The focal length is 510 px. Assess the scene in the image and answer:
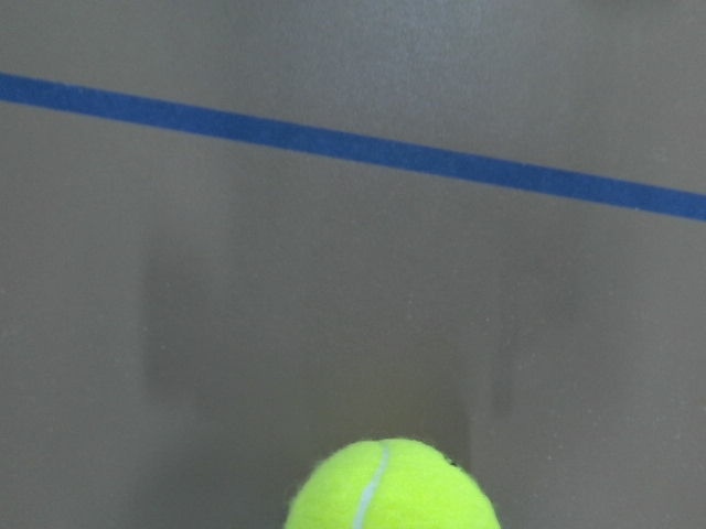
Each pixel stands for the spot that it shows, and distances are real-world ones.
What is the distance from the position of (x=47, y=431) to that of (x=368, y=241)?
13.1 cm

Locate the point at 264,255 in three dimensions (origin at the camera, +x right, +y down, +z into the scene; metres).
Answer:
(-0.031, -0.003, 0.178)

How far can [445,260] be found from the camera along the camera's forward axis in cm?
18.2

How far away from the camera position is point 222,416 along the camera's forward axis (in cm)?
18.0

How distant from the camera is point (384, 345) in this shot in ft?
0.60

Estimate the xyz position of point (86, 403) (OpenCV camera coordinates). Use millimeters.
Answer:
(-93, 50, 178)

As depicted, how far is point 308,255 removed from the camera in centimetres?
17.9

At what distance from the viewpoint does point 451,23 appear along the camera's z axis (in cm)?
17.7

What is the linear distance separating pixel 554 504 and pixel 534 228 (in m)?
0.10

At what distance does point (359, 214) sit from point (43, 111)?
0.11 metres

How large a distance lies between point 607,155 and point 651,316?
0.06 metres

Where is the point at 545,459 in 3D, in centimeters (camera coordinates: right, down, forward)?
(7.1, 7.2, 18.7)

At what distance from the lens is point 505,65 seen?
17.9 centimetres

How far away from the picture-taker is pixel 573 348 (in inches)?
7.31

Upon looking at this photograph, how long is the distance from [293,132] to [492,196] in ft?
0.24

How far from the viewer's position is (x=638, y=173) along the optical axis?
18.4cm

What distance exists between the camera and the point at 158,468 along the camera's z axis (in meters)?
0.18

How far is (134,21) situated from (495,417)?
0.19 meters
